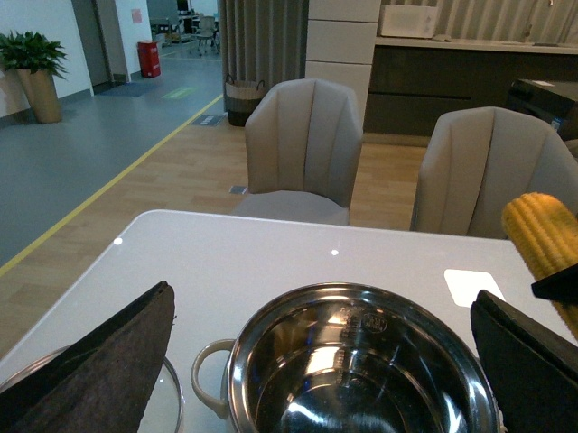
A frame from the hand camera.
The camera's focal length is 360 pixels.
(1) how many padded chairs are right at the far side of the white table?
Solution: two chairs
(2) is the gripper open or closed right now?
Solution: It's open, with the two dark fingers spread wide apart.
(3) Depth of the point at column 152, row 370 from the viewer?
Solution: 8.8 cm
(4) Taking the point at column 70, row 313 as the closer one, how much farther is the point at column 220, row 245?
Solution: 17.4 cm
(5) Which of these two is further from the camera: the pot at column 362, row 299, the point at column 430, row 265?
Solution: The point at column 430, row 265
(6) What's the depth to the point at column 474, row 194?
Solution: 114.0 cm
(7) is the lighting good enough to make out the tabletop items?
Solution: Yes, the scene is well lit and the items on the table are easy to make out.
